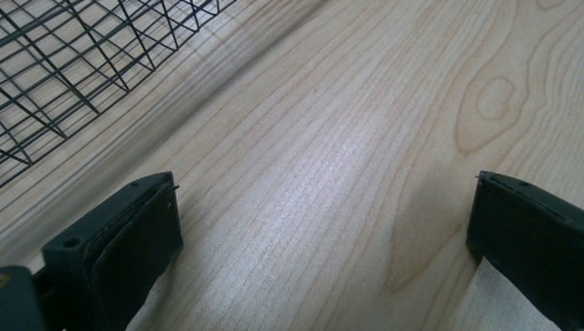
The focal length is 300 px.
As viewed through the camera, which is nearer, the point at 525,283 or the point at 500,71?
the point at 525,283

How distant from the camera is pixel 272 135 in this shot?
11.5cm

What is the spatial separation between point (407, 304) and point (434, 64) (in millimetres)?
99

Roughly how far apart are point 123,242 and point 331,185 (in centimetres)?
6.7

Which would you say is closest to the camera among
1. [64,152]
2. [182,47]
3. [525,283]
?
[525,283]

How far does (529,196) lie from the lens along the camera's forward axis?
0.07 meters

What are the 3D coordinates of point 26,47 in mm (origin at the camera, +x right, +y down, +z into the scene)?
(-119, -53, 133)

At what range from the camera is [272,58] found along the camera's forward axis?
0.13 meters

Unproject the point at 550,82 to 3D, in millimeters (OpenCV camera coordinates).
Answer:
(109, -35, 125)

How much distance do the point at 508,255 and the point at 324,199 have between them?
0.175 ft

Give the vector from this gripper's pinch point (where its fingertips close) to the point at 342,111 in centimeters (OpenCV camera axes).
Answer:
(1.0, -2.9, 0.6)

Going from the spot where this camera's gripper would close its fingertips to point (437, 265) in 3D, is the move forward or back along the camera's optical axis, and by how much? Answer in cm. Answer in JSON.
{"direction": "back", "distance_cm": 2.0}

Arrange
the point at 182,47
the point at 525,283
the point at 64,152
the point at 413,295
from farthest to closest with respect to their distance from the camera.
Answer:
1. the point at 182,47
2. the point at 64,152
3. the point at 413,295
4. the point at 525,283

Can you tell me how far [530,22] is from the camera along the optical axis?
14.0 cm

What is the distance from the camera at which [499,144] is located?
112 mm

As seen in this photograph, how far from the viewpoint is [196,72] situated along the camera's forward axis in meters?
0.13

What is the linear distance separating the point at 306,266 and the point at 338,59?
88mm

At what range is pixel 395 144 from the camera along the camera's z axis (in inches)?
4.44

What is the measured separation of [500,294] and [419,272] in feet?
0.07

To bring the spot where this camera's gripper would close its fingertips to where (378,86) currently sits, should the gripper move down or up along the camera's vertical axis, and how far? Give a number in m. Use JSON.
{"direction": "up", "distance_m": 0.041}

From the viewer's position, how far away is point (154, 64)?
0.424 feet

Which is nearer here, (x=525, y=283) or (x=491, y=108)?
(x=525, y=283)

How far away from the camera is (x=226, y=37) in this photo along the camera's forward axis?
137mm

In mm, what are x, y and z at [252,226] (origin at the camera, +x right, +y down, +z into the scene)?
(-13, 20, 100)

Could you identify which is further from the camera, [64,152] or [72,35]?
[72,35]

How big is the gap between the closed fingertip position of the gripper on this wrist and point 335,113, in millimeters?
30

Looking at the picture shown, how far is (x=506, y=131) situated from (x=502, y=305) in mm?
65
